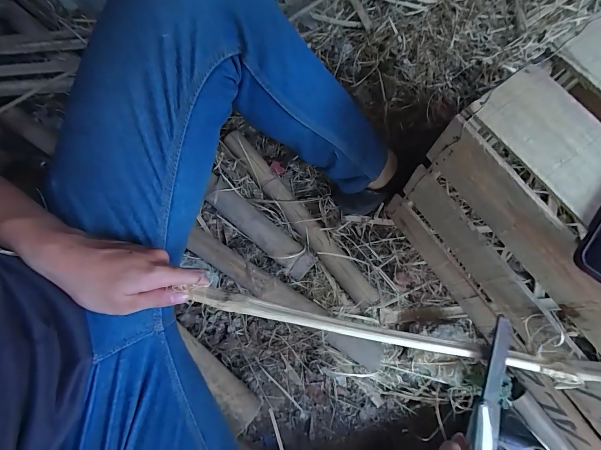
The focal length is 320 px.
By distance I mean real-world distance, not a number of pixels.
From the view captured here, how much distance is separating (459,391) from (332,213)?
0.390 meters

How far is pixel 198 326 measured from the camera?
60.2 centimetres

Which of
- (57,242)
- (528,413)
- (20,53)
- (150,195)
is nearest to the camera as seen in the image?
(57,242)

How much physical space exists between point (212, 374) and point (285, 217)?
0.308 metres

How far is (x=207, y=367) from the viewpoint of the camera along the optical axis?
524 millimetres

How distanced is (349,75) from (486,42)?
337 millimetres

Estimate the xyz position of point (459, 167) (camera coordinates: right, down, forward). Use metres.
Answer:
(0.194, -0.070, 0.388)

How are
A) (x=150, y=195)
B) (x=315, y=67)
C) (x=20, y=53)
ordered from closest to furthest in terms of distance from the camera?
1. (x=150, y=195)
2. (x=315, y=67)
3. (x=20, y=53)

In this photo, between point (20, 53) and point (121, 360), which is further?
point (20, 53)

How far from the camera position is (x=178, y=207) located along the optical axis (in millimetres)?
393

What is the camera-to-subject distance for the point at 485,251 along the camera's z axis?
437mm

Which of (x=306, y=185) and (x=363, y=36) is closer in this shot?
(x=306, y=185)

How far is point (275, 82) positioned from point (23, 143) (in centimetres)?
58.4

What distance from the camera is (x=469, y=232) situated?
0.445 metres

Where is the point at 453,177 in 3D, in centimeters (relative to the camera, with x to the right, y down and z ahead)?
(19.7, -6.2, 41.0)

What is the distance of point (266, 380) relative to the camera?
0.578 m

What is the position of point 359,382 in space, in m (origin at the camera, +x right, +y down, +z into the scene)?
(0.104, 0.279, 0.568)

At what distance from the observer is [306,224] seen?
0.633m

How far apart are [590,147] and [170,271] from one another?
1.469ft

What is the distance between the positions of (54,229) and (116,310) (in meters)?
0.101

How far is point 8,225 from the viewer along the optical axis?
30.1 centimetres

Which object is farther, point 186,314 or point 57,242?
point 186,314

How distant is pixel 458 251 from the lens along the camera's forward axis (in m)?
0.504
